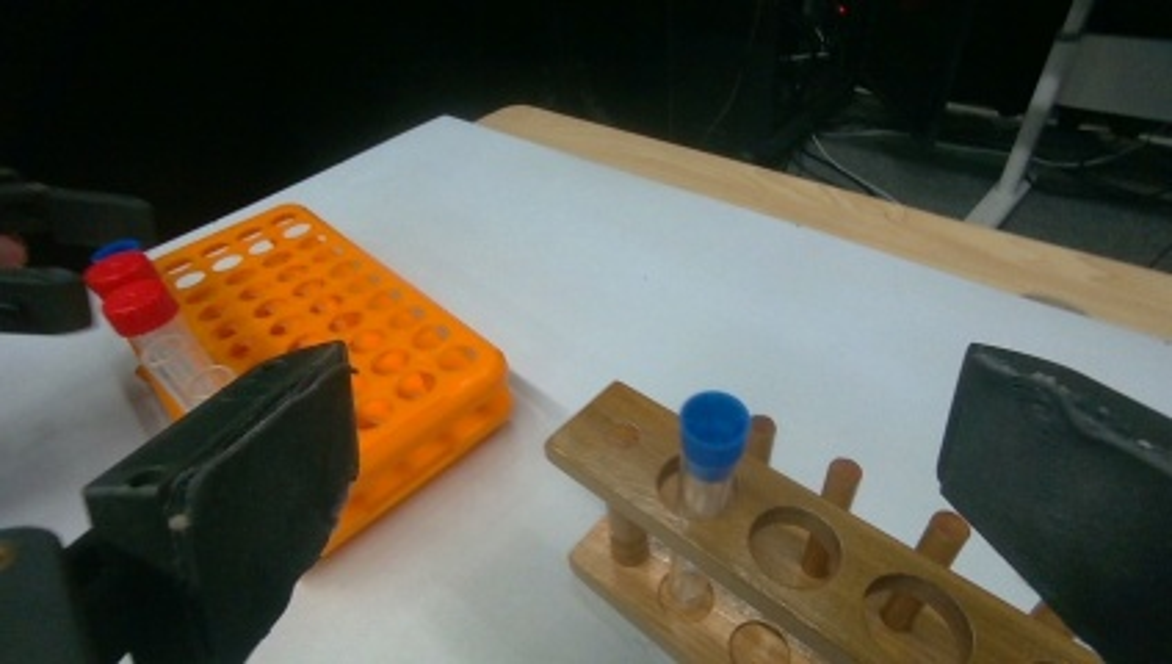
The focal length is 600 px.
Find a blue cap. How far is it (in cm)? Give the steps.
Location: (714, 413)
Edges: (714, 391), (714, 480)
Size in the image = 480 - 391 = 89 px
Physical size: about 2.1 cm
Depth = focal length * physical size / size in the image = 600 * 2.1 / 89 = 14.2 cm
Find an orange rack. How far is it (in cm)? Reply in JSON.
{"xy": [277, 286], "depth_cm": 33.3}
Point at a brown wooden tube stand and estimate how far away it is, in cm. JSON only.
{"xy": [791, 615], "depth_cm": 14.1}
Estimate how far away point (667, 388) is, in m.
0.31
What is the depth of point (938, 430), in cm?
27.6
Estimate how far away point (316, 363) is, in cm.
7.8
